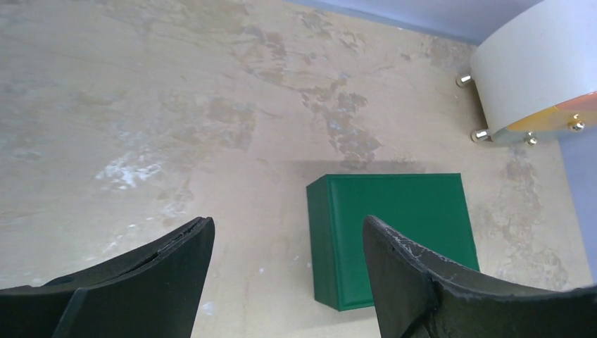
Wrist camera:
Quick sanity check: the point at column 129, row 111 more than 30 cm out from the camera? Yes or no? yes
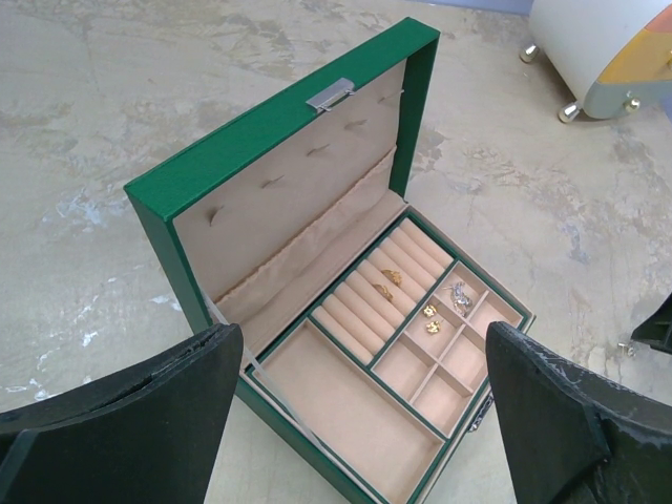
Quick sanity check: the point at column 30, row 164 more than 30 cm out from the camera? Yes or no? yes
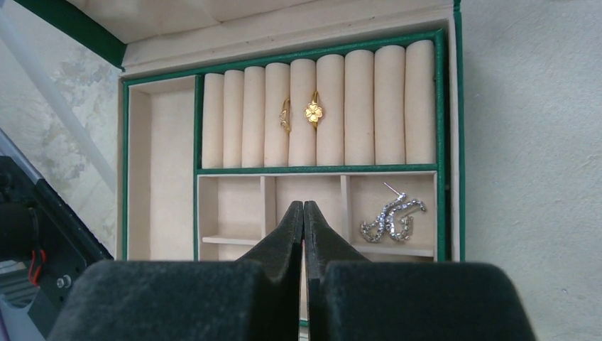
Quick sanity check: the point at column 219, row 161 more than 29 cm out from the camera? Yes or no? no
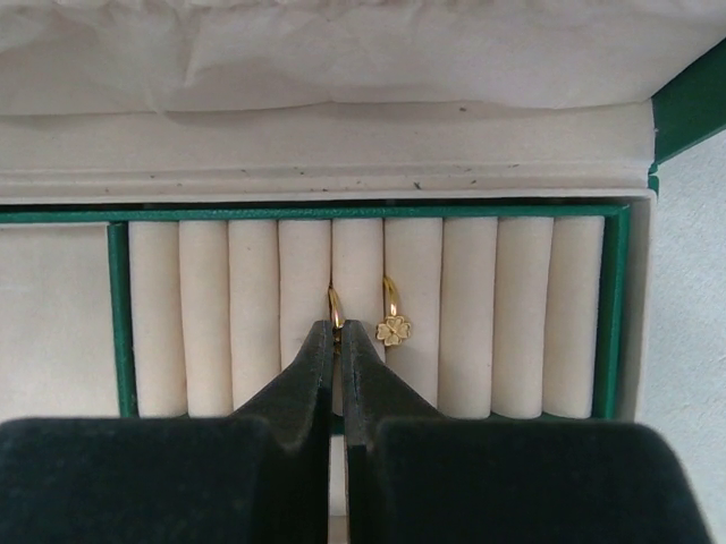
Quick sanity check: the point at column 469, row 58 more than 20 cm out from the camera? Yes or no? no
